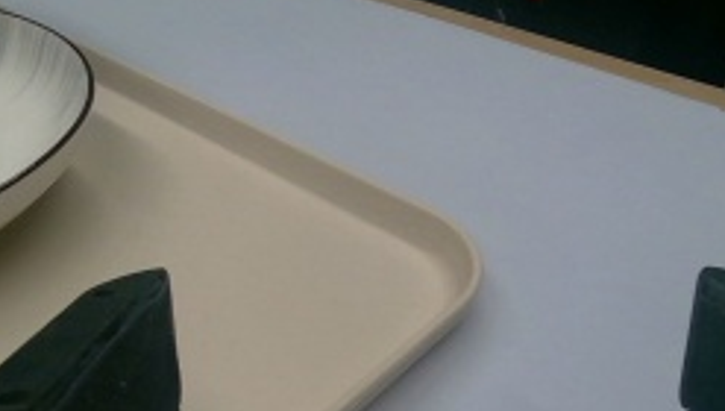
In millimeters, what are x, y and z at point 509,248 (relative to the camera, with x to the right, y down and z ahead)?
(52, 15, 225)

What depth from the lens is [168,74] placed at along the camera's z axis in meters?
0.330

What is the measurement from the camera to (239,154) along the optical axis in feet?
0.845

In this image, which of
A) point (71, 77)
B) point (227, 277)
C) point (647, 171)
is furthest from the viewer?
point (647, 171)

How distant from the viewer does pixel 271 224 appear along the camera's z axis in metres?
0.221

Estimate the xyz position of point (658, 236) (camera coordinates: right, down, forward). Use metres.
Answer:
(0.111, 0.012, 0.238)

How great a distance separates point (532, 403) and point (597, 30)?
1.609 m

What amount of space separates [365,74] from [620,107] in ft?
0.449

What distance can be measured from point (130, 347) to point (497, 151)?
0.767 ft

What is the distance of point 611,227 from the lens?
0.241 meters

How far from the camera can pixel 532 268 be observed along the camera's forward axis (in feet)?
0.707

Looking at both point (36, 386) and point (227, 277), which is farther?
point (227, 277)

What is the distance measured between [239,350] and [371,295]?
0.044m

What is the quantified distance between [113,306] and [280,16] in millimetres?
374

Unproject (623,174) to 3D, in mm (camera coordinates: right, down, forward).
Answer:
(114, -13, 278)

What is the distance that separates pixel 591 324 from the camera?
0.634 ft

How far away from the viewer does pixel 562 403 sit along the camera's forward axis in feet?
0.542

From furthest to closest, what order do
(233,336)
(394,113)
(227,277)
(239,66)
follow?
(239,66) > (394,113) > (227,277) > (233,336)

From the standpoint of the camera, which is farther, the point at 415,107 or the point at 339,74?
the point at 339,74

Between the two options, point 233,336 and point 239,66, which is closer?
point 233,336

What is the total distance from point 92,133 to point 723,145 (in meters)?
0.290

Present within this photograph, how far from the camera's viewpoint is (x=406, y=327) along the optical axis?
0.182 meters

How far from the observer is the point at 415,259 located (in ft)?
0.684
